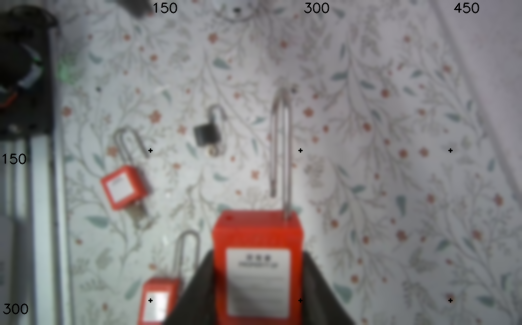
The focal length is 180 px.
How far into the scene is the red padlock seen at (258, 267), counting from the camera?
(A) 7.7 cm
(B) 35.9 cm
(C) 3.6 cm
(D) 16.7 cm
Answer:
A
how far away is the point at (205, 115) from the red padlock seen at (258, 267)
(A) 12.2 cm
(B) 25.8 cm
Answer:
B
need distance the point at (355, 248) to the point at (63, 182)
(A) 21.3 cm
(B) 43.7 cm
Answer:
B
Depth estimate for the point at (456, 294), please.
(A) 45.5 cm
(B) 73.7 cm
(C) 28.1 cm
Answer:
C
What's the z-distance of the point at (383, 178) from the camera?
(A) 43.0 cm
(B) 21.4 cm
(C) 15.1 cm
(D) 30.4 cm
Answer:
D
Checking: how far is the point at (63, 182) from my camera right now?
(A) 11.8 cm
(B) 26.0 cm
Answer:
B
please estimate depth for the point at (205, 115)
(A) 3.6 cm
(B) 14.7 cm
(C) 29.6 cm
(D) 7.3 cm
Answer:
C
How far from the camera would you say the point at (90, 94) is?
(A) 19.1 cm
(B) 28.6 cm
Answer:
B
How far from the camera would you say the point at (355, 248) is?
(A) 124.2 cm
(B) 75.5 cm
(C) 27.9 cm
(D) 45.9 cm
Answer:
C
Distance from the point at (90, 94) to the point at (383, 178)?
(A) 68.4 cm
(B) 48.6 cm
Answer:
B
